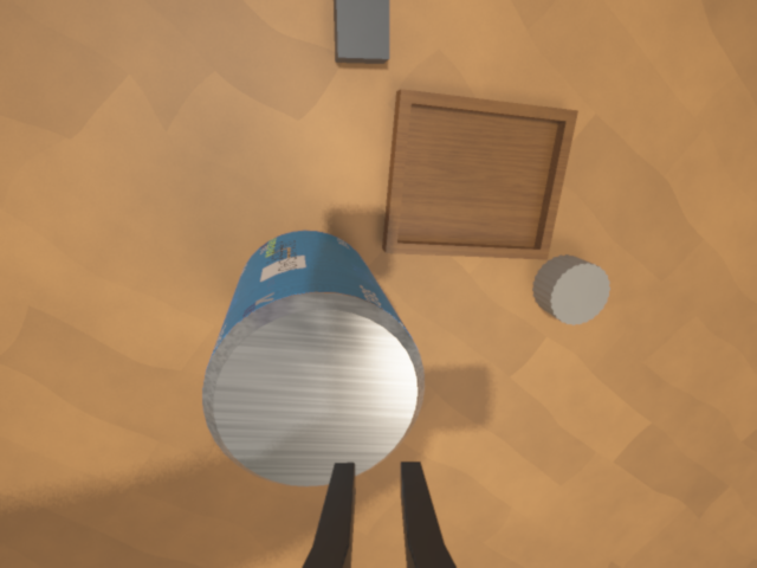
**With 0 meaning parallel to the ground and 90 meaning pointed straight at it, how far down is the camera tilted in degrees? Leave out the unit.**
69

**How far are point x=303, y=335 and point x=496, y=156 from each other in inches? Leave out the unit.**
6.3

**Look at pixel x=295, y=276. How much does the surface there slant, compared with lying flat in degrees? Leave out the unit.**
90

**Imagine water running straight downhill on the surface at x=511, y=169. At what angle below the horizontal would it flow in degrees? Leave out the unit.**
0

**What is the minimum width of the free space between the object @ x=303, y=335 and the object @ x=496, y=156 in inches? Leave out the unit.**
0.5

